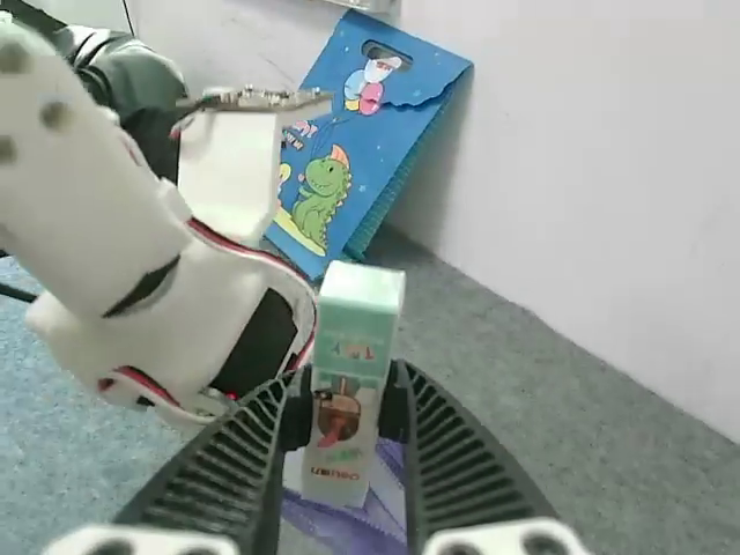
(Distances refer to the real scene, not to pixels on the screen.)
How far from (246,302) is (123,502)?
26.5 cm

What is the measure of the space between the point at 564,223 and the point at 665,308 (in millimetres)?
111

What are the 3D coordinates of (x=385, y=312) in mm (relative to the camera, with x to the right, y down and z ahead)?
(1, 7, 108)

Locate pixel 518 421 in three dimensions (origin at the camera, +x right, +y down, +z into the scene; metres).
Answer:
(0.110, 0.115, 0.420)

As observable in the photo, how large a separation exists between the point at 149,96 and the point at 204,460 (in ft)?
2.256

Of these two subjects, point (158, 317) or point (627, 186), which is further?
point (627, 186)

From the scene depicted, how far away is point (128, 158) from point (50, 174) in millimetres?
16

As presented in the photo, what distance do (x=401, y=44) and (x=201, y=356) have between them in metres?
0.490

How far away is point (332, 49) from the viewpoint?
1.920 feet

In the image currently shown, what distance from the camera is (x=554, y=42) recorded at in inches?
17.19

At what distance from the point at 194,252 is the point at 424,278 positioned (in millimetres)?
447

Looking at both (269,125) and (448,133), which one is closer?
(269,125)

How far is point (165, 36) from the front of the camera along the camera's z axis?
2.989 feet

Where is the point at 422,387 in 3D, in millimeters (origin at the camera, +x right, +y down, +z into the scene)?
(9, 25, 119)

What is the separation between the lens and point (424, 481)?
9.0cm

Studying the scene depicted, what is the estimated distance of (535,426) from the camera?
0.417 meters

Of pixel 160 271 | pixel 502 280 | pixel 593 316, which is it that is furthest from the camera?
pixel 502 280

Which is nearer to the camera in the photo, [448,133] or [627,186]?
[627,186]

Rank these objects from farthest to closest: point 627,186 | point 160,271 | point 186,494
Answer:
point 627,186, point 160,271, point 186,494

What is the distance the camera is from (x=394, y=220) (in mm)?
652

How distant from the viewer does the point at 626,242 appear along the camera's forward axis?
0.445 metres

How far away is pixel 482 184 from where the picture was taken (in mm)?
535

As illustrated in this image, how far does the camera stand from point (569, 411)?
1.425 ft
